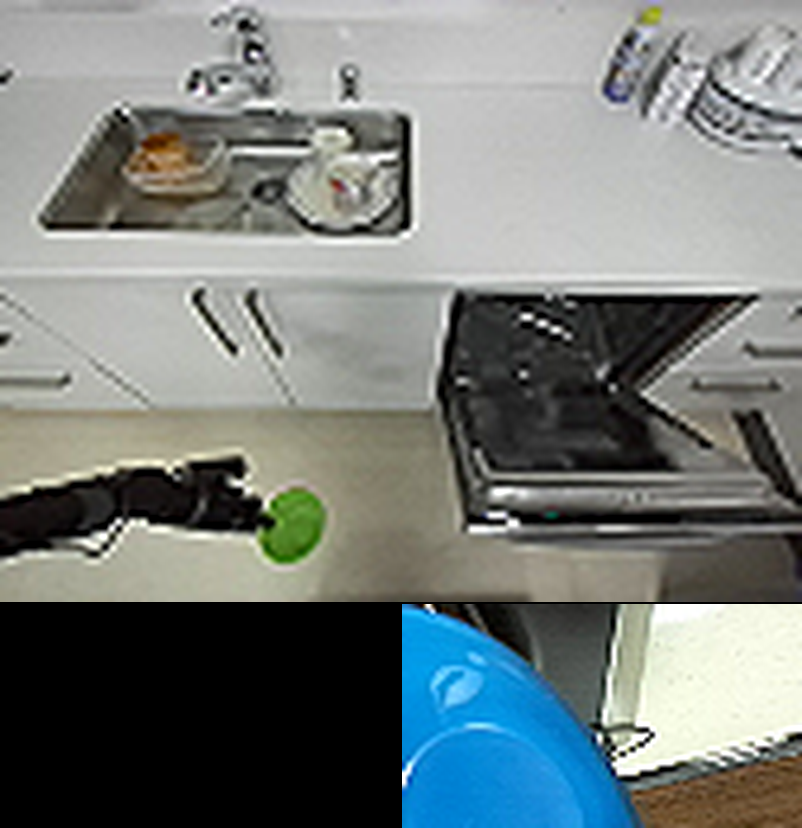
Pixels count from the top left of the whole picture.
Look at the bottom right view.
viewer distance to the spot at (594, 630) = 43 cm
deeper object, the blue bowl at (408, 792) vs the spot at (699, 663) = The spot at (699, 663)
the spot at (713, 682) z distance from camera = 76 cm
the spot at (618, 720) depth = 51 cm
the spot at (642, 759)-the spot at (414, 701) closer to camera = The spot at (414, 701)
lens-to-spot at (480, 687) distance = 15 cm
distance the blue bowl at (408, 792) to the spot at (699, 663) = 64 cm
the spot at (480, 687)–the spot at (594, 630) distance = 29 cm
